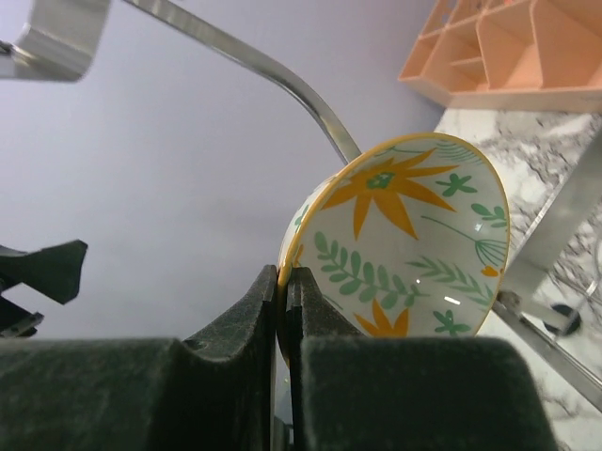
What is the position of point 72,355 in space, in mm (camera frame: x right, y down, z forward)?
(-21, 12, 34)

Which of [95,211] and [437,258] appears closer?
[437,258]

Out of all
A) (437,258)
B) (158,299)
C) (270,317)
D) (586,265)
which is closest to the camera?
(270,317)

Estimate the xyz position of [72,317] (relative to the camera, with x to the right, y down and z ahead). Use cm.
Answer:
(-40.3, 15.8, 64.3)

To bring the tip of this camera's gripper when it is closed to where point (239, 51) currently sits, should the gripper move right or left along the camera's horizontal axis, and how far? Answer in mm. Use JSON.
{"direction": "left", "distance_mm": 24}

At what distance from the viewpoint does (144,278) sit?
634mm

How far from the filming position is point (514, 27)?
364mm

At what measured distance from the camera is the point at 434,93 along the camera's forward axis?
1.681 feet

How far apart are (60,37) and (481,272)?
23.8 centimetres

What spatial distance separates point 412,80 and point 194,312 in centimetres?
52.1

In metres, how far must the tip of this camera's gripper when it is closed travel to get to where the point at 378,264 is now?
0.06

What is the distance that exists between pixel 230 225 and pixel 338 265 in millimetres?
465

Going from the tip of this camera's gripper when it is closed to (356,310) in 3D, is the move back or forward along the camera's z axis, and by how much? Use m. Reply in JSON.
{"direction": "forward", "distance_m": 0.034}

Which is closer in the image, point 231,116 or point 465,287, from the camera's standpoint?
point 465,287

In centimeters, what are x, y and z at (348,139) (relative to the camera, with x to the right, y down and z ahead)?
(2.5, -4.9, 20.6)

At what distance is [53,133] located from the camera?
54.3 centimetres

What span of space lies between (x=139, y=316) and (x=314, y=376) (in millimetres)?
702

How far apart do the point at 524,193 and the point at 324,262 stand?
0.28m

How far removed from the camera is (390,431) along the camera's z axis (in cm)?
3.0

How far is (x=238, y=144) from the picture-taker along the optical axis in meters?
0.58

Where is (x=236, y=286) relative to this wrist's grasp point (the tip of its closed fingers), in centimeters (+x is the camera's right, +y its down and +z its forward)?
(-11.1, 8.6, 50.9)

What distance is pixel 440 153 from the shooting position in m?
0.15

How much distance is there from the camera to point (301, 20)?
532 millimetres

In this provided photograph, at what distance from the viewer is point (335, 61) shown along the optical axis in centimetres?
55.5

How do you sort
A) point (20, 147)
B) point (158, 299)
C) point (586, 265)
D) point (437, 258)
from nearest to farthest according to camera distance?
point (437, 258), point (586, 265), point (20, 147), point (158, 299)

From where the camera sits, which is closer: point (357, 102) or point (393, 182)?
point (393, 182)

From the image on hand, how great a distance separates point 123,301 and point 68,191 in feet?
0.68
